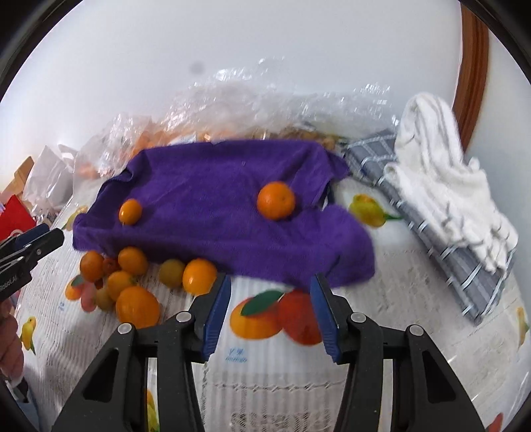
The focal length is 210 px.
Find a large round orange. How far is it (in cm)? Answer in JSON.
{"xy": [275, 203], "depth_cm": 20.9}
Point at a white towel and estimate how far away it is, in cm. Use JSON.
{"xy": [441, 203], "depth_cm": 17.8}
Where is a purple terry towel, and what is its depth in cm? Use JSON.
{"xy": [196, 192], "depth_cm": 27.0}
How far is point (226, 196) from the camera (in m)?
0.261
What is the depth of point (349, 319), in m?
0.068
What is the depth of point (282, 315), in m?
0.162
